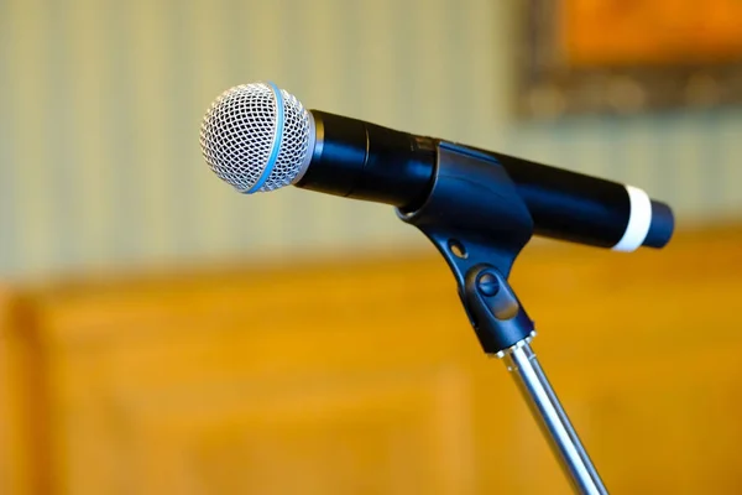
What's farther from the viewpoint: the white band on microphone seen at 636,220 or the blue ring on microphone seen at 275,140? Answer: the white band on microphone
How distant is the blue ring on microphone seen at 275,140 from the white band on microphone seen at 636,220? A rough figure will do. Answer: approximately 23 cm
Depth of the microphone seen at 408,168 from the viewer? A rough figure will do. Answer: approximately 60 cm
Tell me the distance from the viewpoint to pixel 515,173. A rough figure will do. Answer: approximately 64 cm
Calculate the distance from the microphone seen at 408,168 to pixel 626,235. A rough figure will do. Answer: approximately 15 cm
